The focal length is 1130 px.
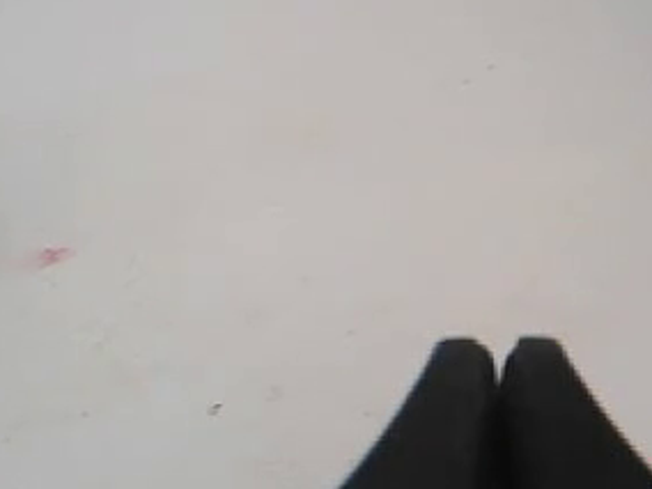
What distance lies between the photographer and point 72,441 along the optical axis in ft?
1.28

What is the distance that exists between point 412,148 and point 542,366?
362 millimetres

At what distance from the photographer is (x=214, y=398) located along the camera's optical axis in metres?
0.39

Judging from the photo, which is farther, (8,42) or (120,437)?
(8,42)

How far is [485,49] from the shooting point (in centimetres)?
51.0

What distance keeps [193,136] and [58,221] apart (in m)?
0.07

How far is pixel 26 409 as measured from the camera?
40.8 centimetres

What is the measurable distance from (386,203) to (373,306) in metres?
0.06

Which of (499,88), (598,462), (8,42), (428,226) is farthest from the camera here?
(8,42)

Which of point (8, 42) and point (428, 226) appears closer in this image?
point (428, 226)

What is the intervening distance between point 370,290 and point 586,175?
3.72 inches

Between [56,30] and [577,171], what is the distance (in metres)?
0.33

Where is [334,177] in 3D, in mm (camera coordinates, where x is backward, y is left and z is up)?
(-463, -3, 27)

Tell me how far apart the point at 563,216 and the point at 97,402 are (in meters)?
0.17

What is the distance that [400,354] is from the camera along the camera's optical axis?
0.38 m

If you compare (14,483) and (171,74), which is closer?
(14,483)

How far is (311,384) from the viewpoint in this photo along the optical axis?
1.245ft

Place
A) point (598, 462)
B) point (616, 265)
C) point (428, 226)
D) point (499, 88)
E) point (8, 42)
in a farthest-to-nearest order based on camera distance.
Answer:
point (8, 42) > point (499, 88) > point (428, 226) > point (616, 265) > point (598, 462)

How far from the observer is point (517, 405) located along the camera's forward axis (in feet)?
0.33

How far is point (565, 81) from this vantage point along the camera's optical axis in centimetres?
47.5

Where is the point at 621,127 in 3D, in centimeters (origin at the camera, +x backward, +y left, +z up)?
(-44.0, -11.7, 4.6)

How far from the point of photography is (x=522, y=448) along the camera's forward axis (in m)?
0.09

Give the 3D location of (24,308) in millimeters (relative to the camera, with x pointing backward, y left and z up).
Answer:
(-451, 112, -23)
